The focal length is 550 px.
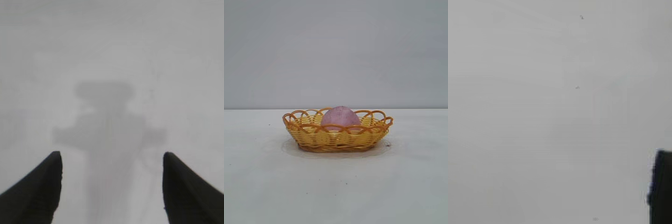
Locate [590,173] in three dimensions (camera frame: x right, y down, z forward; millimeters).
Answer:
(19, 39, 365)

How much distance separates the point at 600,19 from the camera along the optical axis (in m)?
0.43

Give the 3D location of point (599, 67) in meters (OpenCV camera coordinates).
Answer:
(0.029, -0.033, 0.409)

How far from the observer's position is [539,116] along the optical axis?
0.39 meters

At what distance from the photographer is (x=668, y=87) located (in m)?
0.40

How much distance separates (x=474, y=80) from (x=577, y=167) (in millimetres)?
97

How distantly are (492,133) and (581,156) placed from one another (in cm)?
6.1

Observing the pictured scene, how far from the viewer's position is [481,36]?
417mm

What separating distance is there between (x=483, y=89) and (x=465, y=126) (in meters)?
0.03

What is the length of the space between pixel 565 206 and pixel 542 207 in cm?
1.4

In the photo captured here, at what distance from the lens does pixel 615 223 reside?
0.35 meters

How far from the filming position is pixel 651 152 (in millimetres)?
376

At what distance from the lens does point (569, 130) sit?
1.249ft

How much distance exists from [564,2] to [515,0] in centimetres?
3.9

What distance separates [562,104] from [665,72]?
0.263 ft

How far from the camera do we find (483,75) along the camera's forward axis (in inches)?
15.71

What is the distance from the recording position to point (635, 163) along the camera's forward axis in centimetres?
37.1

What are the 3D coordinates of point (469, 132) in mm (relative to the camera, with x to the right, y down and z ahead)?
(-62, 14, 375)
